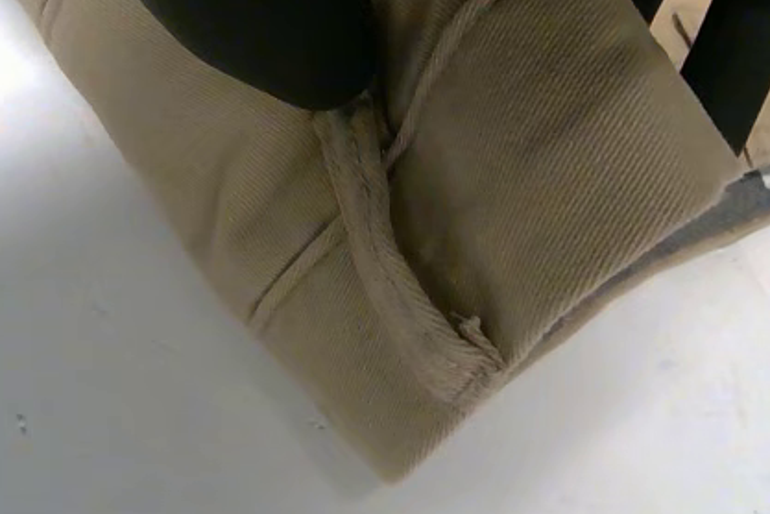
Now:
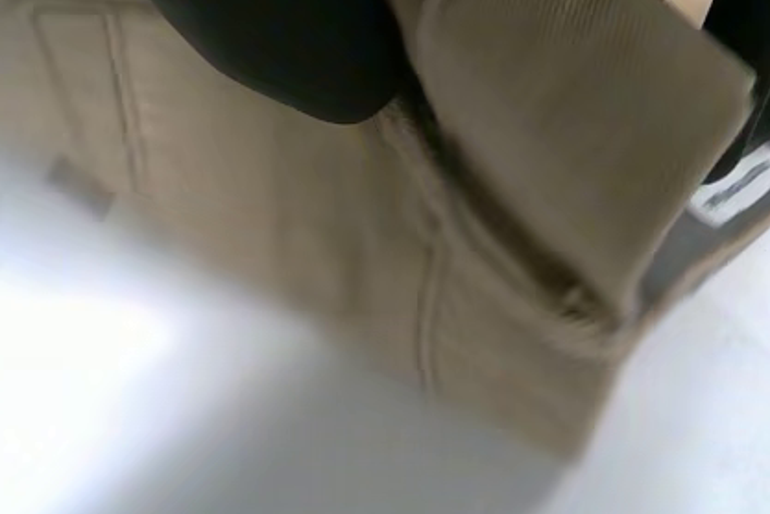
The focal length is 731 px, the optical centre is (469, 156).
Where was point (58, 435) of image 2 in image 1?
[3, 53]
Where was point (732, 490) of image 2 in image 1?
[663, 392]
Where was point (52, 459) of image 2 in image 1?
out of view
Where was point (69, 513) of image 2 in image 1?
out of view
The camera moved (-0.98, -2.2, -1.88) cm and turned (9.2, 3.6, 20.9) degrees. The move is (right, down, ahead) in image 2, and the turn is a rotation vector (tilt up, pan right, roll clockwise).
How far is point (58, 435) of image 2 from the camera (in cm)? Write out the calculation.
Same point in image 1: (3, 53)
Lens distortion: small
With the camera's turn undone = (3, 53) rotated by (-9.2, -3.6, -20.9) degrees = (-53, 357)
Disparity in x = -53 - 58 = -111 px
Pixels from centre = -53 - 469 = -522 px
Depth = (focal length * move right - pixels from centre * move ahead) / disparity = (731 * (-0.98) - (-522) * (-1.88)) / (-111) = (-716.38 - 981.36) / (-111) = -1697.74 / (-111) = 15.3 cm
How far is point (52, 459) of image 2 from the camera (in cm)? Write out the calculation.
Same point in image 1: out of view, so can't triangulate
Estimated depth: about 15.0 cm
